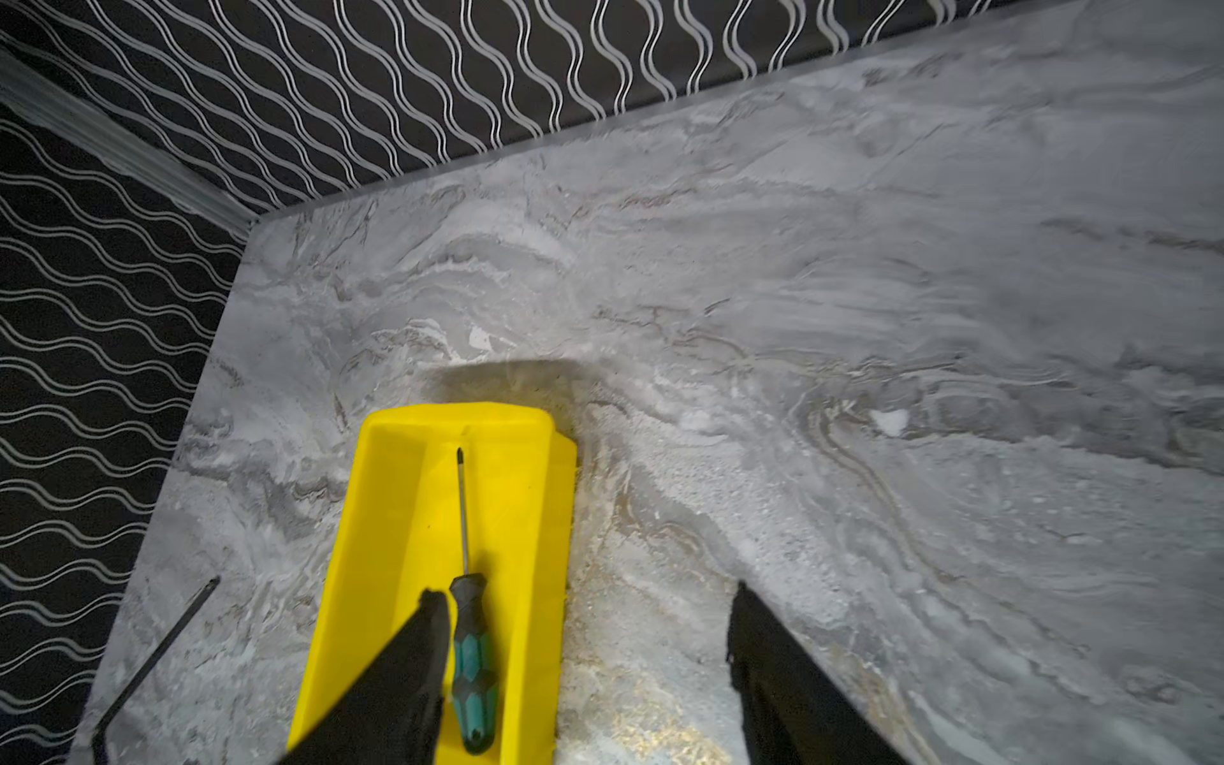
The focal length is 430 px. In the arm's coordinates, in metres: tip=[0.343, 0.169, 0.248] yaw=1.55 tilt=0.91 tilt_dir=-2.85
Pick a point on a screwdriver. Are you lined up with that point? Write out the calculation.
Screwdriver: pixel (473, 689)
Going straight down, the gripper lands at: (712, 574)
Offset right in the picture ≈ -0.171 m
Offset up in the picture ≈ -0.071 m
Picture right, in the arm's axes = (cos(yaw), sin(yaw)) = (cos(1.55), sin(1.55)) = (0.021, 1.000)
Picture up, in the arm's axes = (-sin(yaw), cos(yaw)) = (-1.000, 0.021)
Move = offset right × picture right + offset up × picture up = -0.171 × (0.021, 1.000) + (-0.071) × (-1.000, 0.021) = (0.067, -0.172) m
Target = tip + move = (0.343, 0.169) + (0.067, -0.172) = (0.410, -0.003) m
Distance to move = √(0.067² + (-0.172)²) = 0.185 m
Lined up (within 0.02 m)? 0.185 ≥ 0.02, so no
